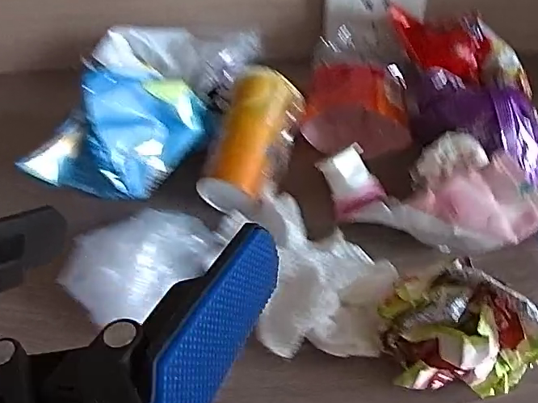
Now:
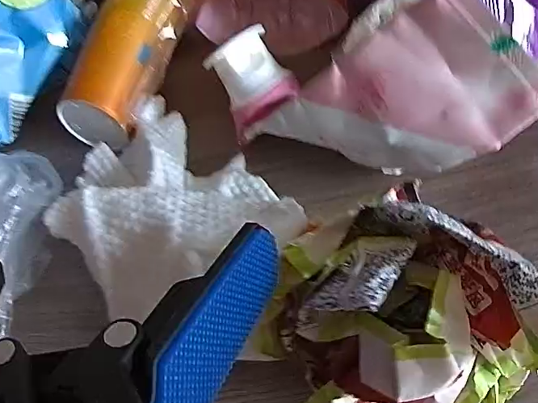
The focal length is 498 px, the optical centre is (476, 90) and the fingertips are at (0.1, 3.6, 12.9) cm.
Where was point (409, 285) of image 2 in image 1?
[468, 311]
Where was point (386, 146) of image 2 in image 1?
[451, 236]
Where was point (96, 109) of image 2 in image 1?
[235, 187]
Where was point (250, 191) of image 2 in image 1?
[353, 255]
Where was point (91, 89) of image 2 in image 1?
[231, 172]
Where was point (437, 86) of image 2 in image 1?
[485, 205]
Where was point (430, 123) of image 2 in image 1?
[480, 225]
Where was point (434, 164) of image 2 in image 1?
[478, 248]
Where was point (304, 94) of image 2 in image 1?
[400, 200]
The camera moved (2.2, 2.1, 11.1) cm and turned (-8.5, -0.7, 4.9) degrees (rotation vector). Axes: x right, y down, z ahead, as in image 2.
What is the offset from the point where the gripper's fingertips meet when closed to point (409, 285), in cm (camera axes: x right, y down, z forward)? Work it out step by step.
In image 1: (468, 311)
Lens distortion: noticeable, but triangulation still works here
Without the rotation = (468, 311) rotated by (8.5, 0.7, -4.9) degrees = (489, 227)
Shift in x = 489 - 409 = 80 px
Pixels from centre = 489 - 476 = 13 px
Depth = (focal length * move right - pixels from centre * move ahead) / shift = (498 * 2.2 - 13 * 11.1) / 80 = (1095.6 - 144.3) / 80 = 951.3 / 80 = 11.9 cm
Right of the camera: about -1.7 cm
Down from the camera: about 5.0 cm
From the fingertips = (right, down, depth) - fingertips = (-1.7, 5.0, 11.9) - (0.1, 3.6, 12.9) = (-1.8, 1.4, -1.0) cm
Would closing now pinch that exact spot? maybe
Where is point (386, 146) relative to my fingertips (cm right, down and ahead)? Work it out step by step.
In image 1: (451, 236)
Lens distortion: small
Without the rotation = (451, 236) rotated by (8.5, 0.7, -4.9) degrees = (467, 160)
Shift in x = 467 - 386 = 81 px
Pixels from centre = 467 - 476 = -9 px
Depth = (focal length * move right - pixels from centre * move ahead) / shift = (498 * 2.2 - (-9) * 11.1) / 81 = (1095.6 - (-99.9)) / 81 = 1195.5 / 81 = 14.8 cm
Right of the camera = (x - centre x) * depth / focal length = (386 - 476) * 14.8 / 498 = -2.7 cm
Down from the camera = (y - centre y) * depth / focal length = (146 - 90) * 14.8 / 498 = 1.7 cm
From the fingertips = (right, down, depth) - fingertips = (-2.7, 1.7, 14.8) - (0.1, 3.6, 12.9) = (-2.8, -1.9, 1.9) cm
Would closing now pinch that exact spot? no
